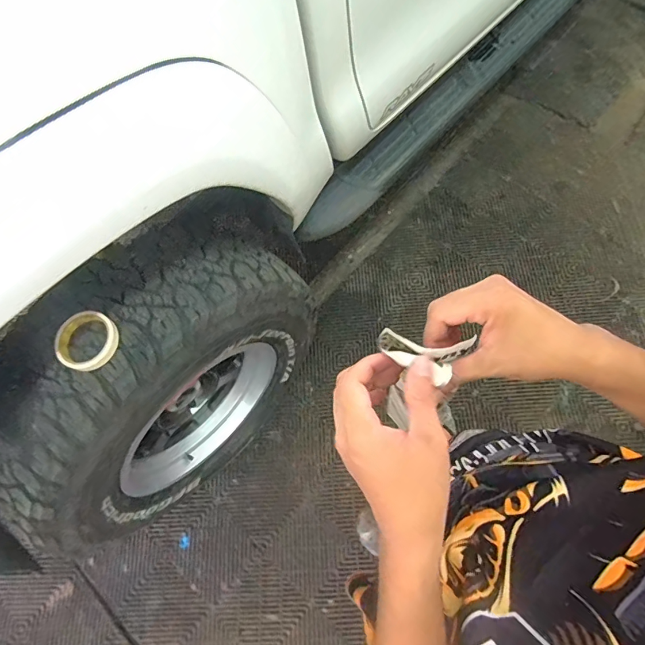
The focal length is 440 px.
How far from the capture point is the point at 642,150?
1636 millimetres

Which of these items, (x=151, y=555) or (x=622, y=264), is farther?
(x=622, y=264)

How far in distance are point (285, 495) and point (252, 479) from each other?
4.56 inches

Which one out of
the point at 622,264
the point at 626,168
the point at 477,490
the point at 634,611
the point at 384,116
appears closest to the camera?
the point at 634,611

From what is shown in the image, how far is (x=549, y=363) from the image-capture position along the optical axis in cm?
33.1

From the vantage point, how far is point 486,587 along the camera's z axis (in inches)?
13.03

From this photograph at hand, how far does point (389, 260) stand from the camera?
1619 millimetres

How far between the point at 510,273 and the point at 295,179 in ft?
3.58

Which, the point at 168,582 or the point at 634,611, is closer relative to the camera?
the point at 634,611

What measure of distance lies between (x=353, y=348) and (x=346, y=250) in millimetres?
370

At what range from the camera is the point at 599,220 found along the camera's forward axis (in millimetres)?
1525

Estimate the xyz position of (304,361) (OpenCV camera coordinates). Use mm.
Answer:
(-59, 132, 1474)

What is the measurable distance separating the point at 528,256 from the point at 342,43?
1106 mm

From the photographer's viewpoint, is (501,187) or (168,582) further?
(501,187)

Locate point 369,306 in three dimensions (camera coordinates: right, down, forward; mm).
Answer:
(167, -58, 1563)

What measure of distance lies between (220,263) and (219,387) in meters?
0.44

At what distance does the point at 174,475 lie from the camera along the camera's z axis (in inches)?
43.62

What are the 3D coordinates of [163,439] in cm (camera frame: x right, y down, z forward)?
(-42.5, 31.3, 117.4)

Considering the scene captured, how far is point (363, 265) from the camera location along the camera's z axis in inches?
63.58

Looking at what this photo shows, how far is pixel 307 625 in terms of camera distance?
119.4cm

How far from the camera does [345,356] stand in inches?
59.54

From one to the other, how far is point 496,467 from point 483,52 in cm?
125.0

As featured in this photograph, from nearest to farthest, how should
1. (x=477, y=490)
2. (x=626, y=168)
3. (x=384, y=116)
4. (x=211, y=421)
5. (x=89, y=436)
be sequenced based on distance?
(x=477, y=490), (x=89, y=436), (x=384, y=116), (x=211, y=421), (x=626, y=168)
